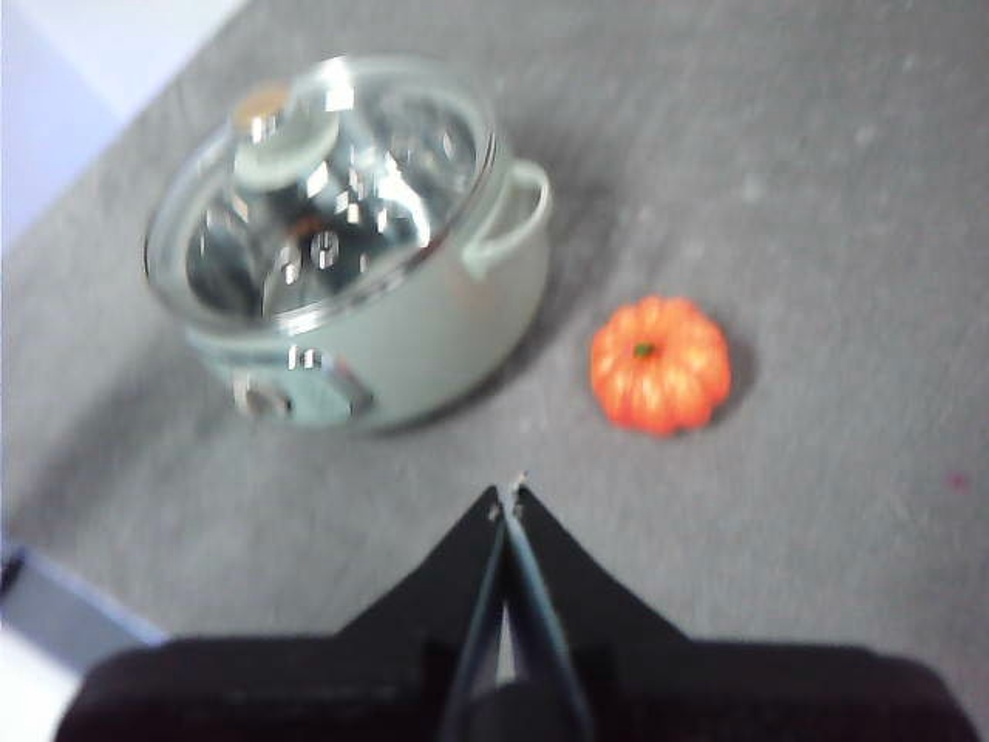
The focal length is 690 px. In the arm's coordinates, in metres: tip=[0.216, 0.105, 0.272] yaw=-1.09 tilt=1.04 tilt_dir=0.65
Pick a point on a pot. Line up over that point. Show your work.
Pot: at (348, 251)
Where the gripper would land: (644, 739)
Error right in the picture ≈ -0.188 m
Error up in the picture ≈ 0.338 m
Picture right, in the arm's axes = (cos(yaw), sin(yaw)) = (cos(-1.09), sin(-1.09)) = (0.462, -0.887)
Picture up, in the arm's axes = (-sin(yaw), cos(yaw)) = (0.887, 0.462)
Move = error right × picture right + error up × picture up = -0.188 × (0.462, -0.887) + 0.338 × (0.887, 0.462) = (0.213, 0.323) m
Target = tip + move = (0.216, 0.105) + (0.213, 0.323) = (0.429, 0.428) m
Length of the move = √(0.213² + 0.323²) = 0.387 m
Already lined up (within 0.02 m)? 0.387 ≥ 0.02, so no
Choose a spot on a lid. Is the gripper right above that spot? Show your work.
Lid: at (283, 223)
Where the gripper would land: (644, 739)
Error right in the picture ≈ -0.225 m
Error up in the picture ≈ 0.342 m
Picture right, in the arm's axes = (cos(yaw), sin(yaw)) = (cos(-1.09), sin(-1.09)) = (0.462, -0.887)
Picture up, in the arm's axes = (-sin(yaw), cos(yaw)) = (0.887, 0.462)
Move = error right × picture right + error up × picture up = -0.225 × (0.462, -0.887) + 0.342 × (0.887, 0.462) = (0.199, 0.358) m
Target = tip + move = (0.216, 0.105) + (0.199, 0.358) = (0.415, 0.463) m
Length of the move = √(0.199² + 0.358²) = 0.410 m
Lined up (within 0.02 m)? 0.410 ≥ 0.02, so no
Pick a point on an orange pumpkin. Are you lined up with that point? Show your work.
Orange pumpkin: at (660, 371)
Where the gripper would land: (644, 739)
Error right in the picture ≈ 0.033 m
Error up in the picture ≈ 0.170 m
Picture right, in the arm's axes = (cos(yaw), sin(yaw)) = (cos(-1.09), sin(-1.09)) = (0.462, -0.887)
Picture up, in the arm's axes = (-sin(yaw), cos(yaw)) = (0.887, 0.462)
Move = error right × picture right + error up × picture up = 0.033 × (0.462, -0.887) + 0.170 × (0.887, 0.462) = (0.166, 0.049) m
Target = tip + move = (0.216, 0.105) + (0.166, 0.049) = (0.382, 0.154) m
Length of the move = √(0.166² + 0.049²) = 0.173 m
Lined up (within 0.02 m)? 0.173 ≥ 0.02, so no
